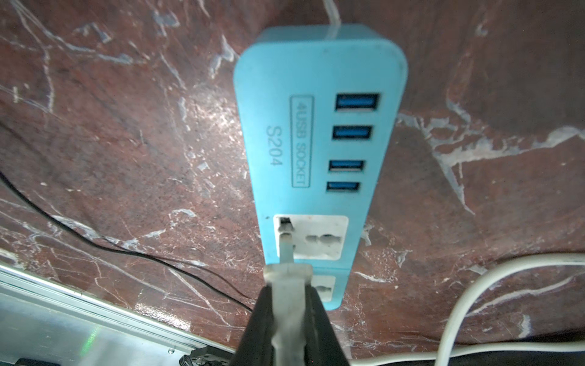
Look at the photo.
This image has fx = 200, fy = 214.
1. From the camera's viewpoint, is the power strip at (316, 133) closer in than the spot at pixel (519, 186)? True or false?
true
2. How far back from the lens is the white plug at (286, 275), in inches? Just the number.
3.1
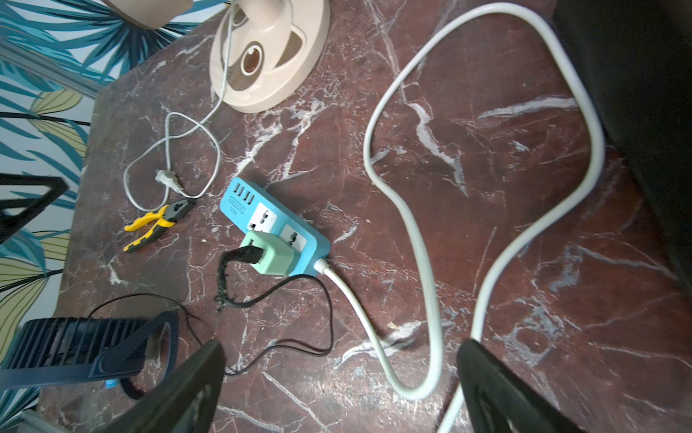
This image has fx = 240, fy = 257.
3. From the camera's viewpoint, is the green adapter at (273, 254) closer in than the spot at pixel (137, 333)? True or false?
true
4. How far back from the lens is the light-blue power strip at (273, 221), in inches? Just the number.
11.2
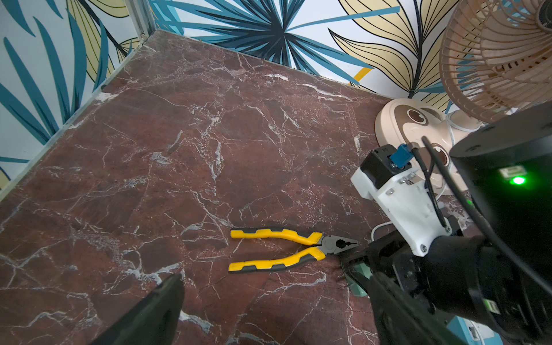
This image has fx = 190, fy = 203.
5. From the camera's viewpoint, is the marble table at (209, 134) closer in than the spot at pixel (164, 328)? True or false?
false
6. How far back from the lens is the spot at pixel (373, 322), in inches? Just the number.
9.6
